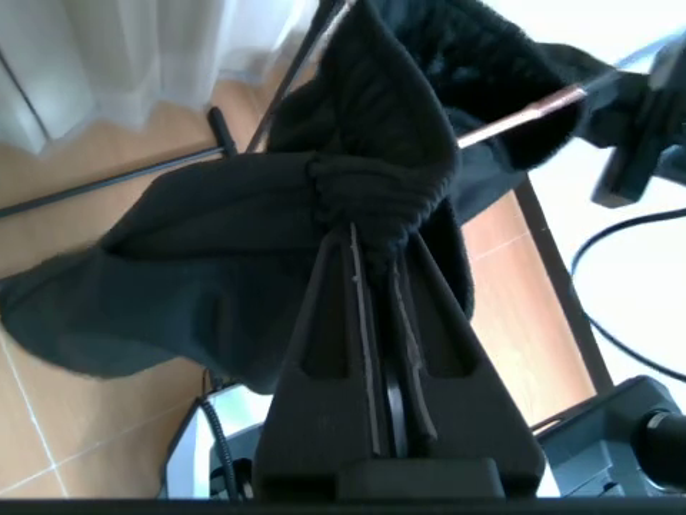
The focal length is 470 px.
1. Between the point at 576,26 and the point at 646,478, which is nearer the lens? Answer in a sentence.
Between the point at 646,478 and the point at 576,26, the lens is nearest to the point at 646,478.
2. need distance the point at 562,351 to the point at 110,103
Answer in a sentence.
A straight line from the point at 562,351 to the point at 110,103 would be 5.6 feet long.
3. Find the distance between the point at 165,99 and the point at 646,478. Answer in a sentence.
The point at 165,99 and the point at 646,478 are 4.6 feet apart.
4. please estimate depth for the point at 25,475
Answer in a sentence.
From the viewpoint of this photo, the point at 25,475 is 3.5 feet away.
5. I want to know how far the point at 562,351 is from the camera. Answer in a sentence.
The range from the camera to the point at 562,351 is 5.7 feet.
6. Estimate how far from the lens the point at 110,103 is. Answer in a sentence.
Relative to the camera, the point at 110,103 sits at a depth of 4.0 feet.
